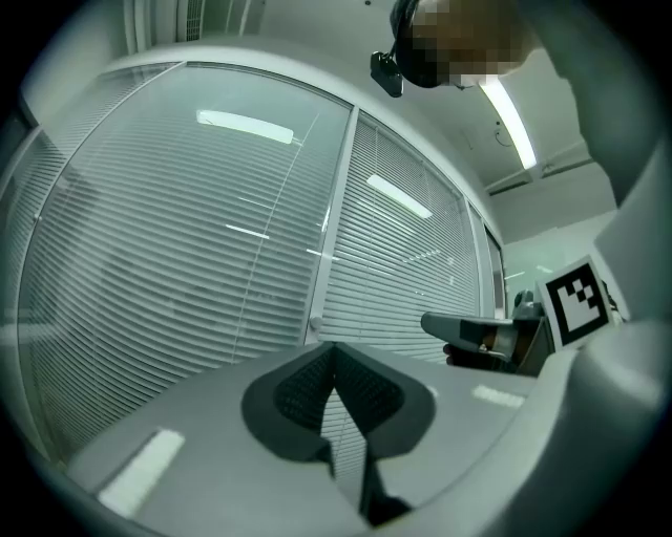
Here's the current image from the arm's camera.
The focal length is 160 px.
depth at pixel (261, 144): 427 mm
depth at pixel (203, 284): 304 mm
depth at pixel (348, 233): 502 mm
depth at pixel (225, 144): 369 mm
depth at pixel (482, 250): 988 mm
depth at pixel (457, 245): 813 mm
